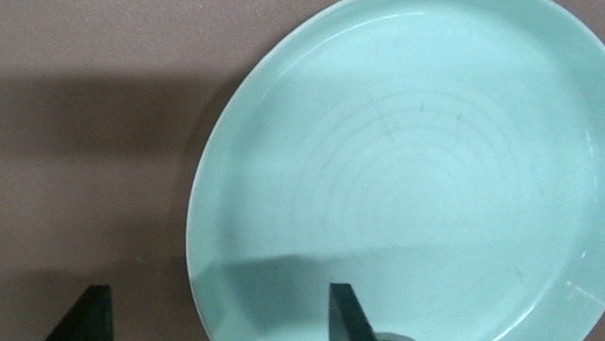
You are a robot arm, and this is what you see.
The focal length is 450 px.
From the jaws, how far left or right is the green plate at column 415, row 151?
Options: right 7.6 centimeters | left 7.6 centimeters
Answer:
right 7.6 centimeters
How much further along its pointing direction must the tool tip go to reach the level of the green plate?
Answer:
1.7 centimeters
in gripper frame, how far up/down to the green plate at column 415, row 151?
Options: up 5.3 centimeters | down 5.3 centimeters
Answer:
up 5.3 centimeters
